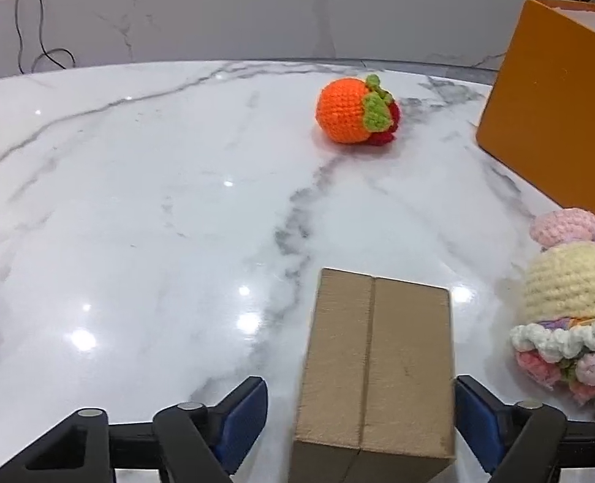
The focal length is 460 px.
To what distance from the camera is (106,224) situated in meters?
0.240

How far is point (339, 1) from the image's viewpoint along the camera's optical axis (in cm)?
119.4

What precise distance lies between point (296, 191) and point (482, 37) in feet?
4.587

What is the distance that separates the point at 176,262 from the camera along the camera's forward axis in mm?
224

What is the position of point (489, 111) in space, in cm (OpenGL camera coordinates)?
(13.3, 9.5, -29.6)

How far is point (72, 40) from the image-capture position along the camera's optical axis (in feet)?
3.613

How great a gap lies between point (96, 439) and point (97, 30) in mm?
1315

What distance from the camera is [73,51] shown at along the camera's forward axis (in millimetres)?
1124

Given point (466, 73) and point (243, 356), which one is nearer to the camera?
point (243, 356)

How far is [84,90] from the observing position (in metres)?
0.343

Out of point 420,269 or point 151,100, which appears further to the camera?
point 151,100

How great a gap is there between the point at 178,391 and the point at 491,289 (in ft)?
0.534

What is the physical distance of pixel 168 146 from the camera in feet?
0.953

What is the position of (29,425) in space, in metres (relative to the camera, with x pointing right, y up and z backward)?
(-0.117, -0.074, -0.159)

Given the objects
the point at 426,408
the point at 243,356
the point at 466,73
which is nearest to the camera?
the point at 426,408

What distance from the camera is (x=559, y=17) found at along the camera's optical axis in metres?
0.222

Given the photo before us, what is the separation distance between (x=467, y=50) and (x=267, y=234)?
4.661ft

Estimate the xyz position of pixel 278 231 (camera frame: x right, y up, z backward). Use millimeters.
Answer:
(-10, 6, -243)

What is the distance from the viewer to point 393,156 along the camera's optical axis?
29.7 centimetres

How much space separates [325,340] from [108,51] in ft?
4.307

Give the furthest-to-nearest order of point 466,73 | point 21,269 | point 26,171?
point 466,73
point 26,171
point 21,269

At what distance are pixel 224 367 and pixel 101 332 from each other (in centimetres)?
6.1

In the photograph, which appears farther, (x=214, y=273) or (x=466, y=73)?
(x=466, y=73)
